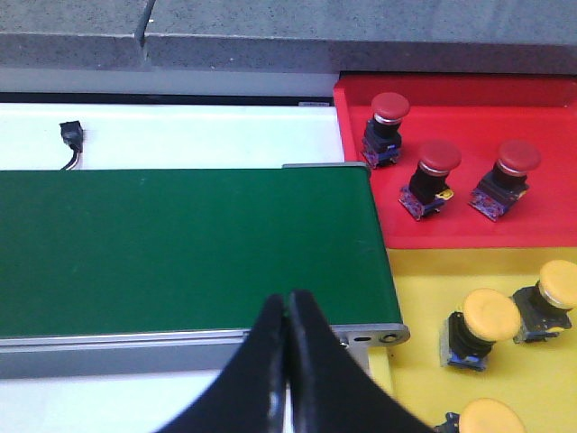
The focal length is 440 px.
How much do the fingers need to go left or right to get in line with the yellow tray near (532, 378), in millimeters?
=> 187mm to the right
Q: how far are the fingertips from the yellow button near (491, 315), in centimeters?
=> 22.9cm
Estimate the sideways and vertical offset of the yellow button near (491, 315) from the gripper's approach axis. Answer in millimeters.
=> 133mm to the right, 102mm down
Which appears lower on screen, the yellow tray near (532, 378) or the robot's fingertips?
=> the yellow tray near (532, 378)
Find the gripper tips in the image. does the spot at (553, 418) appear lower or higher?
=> lower
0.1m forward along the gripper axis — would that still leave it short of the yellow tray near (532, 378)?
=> yes
